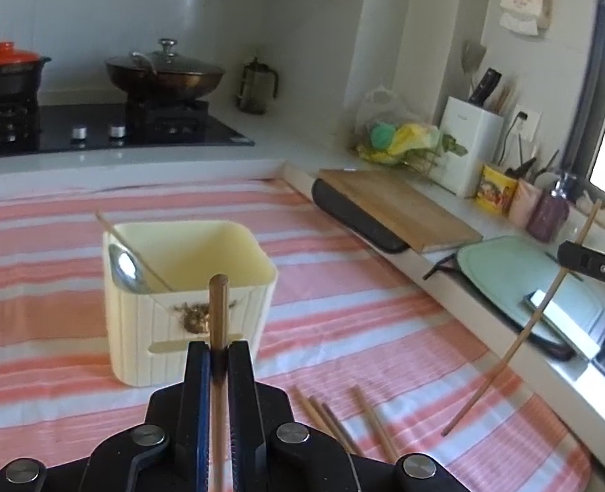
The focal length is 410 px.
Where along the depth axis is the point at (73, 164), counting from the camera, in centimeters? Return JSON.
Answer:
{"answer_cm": 66.4}
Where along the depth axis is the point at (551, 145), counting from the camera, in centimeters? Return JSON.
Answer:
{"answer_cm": 94.2}
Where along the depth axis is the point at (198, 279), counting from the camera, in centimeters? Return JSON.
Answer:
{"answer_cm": 46.7}
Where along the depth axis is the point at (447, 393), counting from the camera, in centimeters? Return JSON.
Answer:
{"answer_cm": 48.4}
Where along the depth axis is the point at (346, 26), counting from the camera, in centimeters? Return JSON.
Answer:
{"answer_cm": 100.9}
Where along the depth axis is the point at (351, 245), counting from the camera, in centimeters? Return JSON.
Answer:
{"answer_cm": 77.0}
